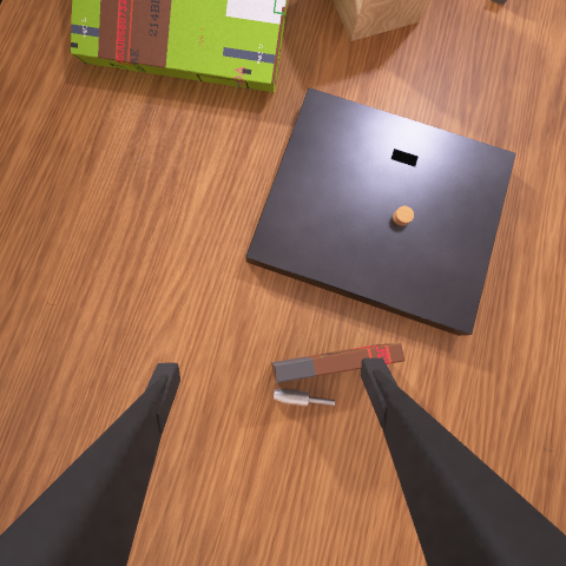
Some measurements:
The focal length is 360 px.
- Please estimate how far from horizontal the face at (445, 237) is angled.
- approximately 0 deg
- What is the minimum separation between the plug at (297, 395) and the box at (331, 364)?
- approximately 0.7 centimeters
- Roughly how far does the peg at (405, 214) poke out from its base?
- approximately 0.6 centimeters
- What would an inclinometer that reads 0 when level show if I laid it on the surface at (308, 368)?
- approximately 0 deg
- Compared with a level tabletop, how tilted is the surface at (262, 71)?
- approximately 23 deg
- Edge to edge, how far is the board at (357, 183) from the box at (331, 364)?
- approximately 2.4 centimeters
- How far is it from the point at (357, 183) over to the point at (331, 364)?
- approximately 12.7 centimeters
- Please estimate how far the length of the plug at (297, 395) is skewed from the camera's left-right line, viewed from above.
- approximately 7 deg
